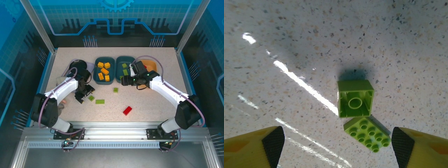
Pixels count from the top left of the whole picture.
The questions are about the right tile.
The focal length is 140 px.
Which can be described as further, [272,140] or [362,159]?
[362,159]

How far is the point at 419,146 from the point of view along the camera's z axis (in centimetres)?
6.4

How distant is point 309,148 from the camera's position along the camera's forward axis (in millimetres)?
190

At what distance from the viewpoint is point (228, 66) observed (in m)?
0.124

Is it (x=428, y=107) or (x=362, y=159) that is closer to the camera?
(x=428, y=107)

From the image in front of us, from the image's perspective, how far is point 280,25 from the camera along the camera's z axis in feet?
0.363

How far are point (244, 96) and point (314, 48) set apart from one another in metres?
0.091

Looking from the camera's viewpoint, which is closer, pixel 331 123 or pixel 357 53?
pixel 357 53

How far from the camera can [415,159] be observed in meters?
0.068

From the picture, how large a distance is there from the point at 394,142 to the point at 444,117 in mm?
138

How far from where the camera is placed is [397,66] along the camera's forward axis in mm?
136

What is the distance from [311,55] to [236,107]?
10.3 centimetres

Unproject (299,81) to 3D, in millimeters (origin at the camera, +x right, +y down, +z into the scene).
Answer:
(-37, -2, 137)

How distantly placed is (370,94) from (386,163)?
0.543 feet

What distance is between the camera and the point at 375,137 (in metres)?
0.170

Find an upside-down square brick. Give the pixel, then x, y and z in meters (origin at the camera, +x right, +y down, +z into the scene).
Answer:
(356,99), at (0.020, 0.015, 0.133)

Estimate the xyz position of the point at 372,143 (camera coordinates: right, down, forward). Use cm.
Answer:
(4.9, 7.9, 17.9)

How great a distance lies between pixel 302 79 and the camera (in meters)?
0.137

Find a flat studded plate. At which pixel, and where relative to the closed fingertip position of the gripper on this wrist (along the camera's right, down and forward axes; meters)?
(367,133), offset (0.038, 0.028, 0.076)
